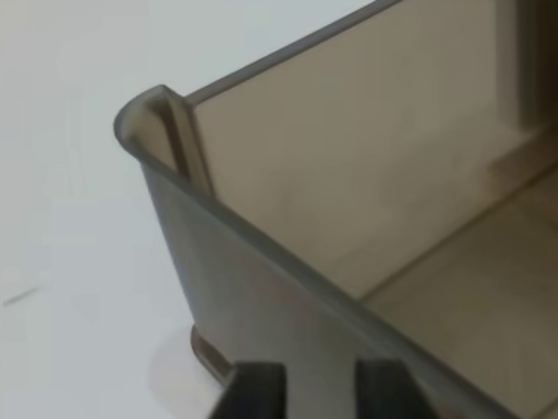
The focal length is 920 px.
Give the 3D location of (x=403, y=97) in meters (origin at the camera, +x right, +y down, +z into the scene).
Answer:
(0.040, -0.036, 0.294)

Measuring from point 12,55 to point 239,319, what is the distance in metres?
0.29

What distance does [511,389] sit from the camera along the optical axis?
254 mm

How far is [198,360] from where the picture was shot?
0.923 feet

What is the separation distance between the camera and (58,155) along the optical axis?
15.26 inches

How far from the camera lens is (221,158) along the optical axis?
0.856ft

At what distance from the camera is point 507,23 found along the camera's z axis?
0.995ft

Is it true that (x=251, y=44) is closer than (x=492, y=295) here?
No

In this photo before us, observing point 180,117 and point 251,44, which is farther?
point 251,44

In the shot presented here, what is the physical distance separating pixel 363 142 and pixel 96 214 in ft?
0.38

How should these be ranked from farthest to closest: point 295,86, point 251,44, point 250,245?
point 251,44 → point 295,86 → point 250,245

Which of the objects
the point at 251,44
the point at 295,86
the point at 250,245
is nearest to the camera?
the point at 250,245

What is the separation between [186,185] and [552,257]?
0.13 metres

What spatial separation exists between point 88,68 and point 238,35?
0.07 m

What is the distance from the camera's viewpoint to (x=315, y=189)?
0.29 meters

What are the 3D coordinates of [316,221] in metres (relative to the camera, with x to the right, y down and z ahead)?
(0.012, 0.004, 0.293)

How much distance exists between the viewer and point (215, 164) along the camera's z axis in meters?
0.26

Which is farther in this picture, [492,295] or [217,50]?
[217,50]

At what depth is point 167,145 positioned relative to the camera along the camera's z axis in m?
0.25

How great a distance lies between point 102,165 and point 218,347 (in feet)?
0.45

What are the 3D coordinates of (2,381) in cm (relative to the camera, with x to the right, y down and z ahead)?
(-8.5, 5.3, 28.8)

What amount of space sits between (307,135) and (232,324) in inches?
2.66

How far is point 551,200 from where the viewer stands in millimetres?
312
